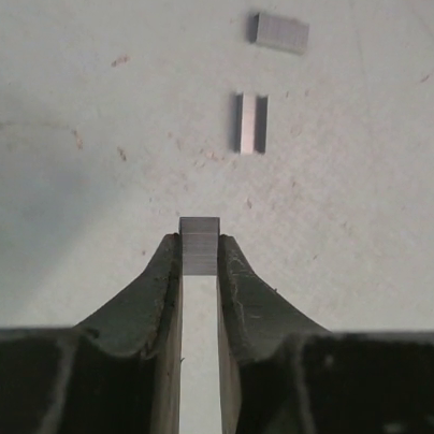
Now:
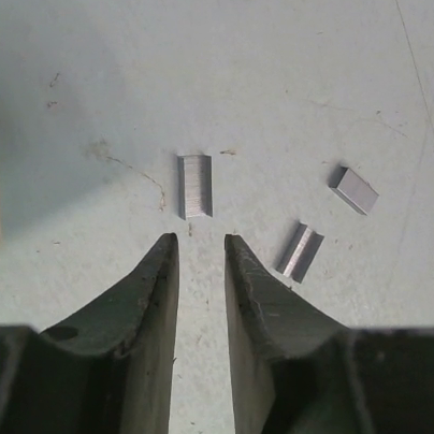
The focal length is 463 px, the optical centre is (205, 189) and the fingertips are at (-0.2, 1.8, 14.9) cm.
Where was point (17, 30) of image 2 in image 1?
out of view
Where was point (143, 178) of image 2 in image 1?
[45, 128]
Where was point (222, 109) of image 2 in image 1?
[90, 18]
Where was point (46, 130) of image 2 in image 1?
out of view
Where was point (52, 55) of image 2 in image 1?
out of view
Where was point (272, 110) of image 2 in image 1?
out of view
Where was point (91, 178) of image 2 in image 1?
out of view
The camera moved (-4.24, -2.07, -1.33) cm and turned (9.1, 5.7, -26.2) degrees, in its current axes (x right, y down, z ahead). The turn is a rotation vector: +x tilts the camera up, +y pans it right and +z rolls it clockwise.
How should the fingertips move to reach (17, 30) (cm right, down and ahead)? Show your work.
Same point in image 1: out of view, so can't triangulate
Depth: about 16.0 cm
Right of the camera = (x - centre x) * depth / focal length = (17 - 205) * 16.0 / 463 = -6.5 cm
Down from the camera = (y - centre y) * depth / focal length = (30 - 189) * 16.0 / 463 = -5.5 cm
From the fingertips = (right, down, depth) - fingertips = (-6.5, -5.5, 16.0) - (-0.2, 1.8, 14.9) = (-6.3, -7.3, 1.1) cm
Would closing now pinch that exact spot? no
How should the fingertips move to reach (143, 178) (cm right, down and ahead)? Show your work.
Same point in image 1: (45, 128)
Lens distortion: small
Without the rotation = (45, 128) rotated by (-9.1, -5.7, 26.2) degrees = (25, 123)
Shift in x = 25 - 143 = -118 px
Pixels from centre = 25 - 205 = -180 px
Depth = (focal length * move right - pixels from centre * move ahead) / shift = (463 * (-4.24) - (-180) * (-1.33)) / (-118) = (-1963.12 - 239.4) / (-118) = -2202.52 / (-118) = 18.7 cm
Right of the camera = (x - centre x) * depth / focal length = (143 - 205) * 18.7 / 463 = -2.5 cm
Down from the camera = (y - centre y) * depth / focal length = (178 - 189) * 18.7 / 463 = -0.4 cm
From the fingertips = (right, down, depth) - fingertips = (-2.5, -0.4, 18.7) - (-0.2, 1.8, 14.9) = (-2.3, -2.2, 3.8) cm
Would closing now pinch that exact spot? no
